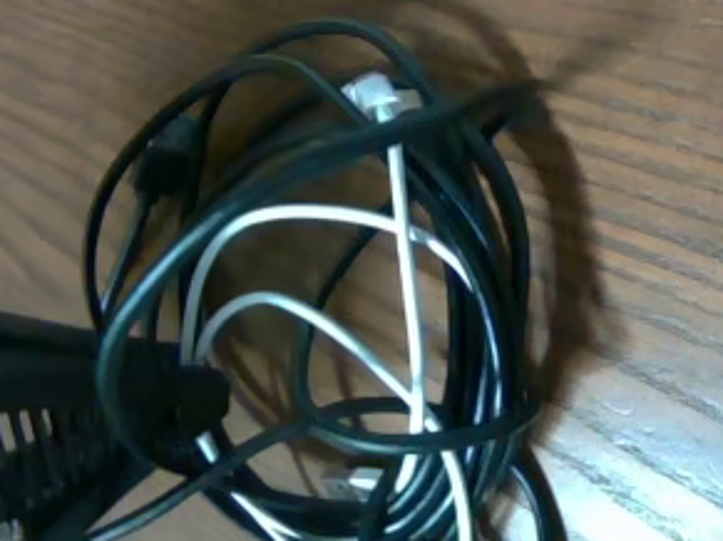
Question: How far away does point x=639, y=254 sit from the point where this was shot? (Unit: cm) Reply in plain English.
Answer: It's roughly 19.0 cm from the lens.

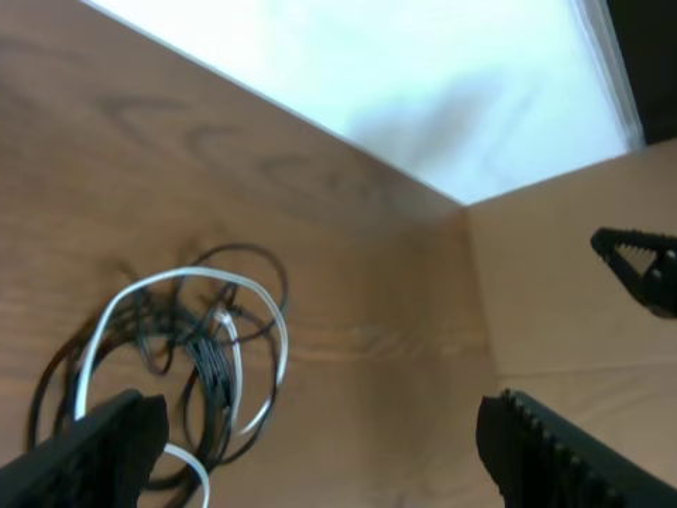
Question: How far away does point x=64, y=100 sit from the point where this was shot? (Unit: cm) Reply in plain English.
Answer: It's roughly 38.4 cm from the lens.

